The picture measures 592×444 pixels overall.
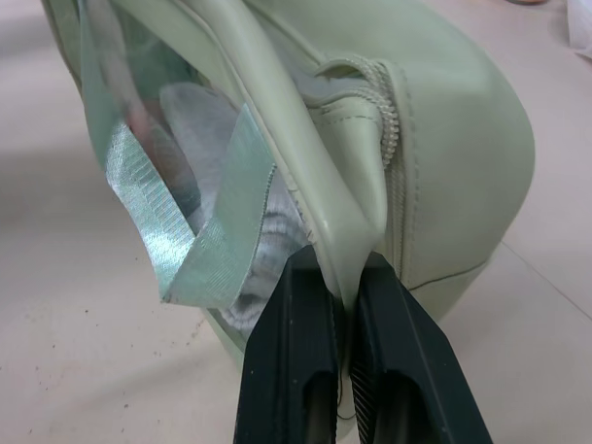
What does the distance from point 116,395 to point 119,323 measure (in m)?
0.036

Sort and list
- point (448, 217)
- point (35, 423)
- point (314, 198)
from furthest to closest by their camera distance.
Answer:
point (35, 423)
point (448, 217)
point (314, 198)

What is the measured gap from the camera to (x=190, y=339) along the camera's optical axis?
196 mm

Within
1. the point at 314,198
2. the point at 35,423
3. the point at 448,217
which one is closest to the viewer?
the point at 314,198

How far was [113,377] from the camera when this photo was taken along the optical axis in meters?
0.185

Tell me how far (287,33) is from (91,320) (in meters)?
0.173

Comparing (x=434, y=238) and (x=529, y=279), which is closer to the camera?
(x=434, y=238)

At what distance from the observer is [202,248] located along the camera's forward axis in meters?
0.127

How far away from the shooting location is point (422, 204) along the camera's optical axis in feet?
0.318

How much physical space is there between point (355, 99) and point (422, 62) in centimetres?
2.4

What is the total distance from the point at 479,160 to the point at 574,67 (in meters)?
0.327

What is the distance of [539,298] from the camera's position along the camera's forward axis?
8.13 inches

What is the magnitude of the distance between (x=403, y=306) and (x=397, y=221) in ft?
0.113

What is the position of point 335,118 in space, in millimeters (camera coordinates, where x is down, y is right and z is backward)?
(-25, 9, -90)

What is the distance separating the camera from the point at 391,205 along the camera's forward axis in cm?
9.6

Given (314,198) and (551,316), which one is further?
(551,316)

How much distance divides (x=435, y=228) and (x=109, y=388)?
0.552 ft

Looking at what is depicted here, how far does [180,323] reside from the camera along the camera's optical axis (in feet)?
0.660

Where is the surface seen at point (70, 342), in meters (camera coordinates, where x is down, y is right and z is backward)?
(0.062, -0.115, -0.194)

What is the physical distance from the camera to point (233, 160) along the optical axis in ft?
0.342

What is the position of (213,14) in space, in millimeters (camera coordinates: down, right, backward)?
(-48, -19, -87)

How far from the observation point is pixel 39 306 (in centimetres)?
20.4
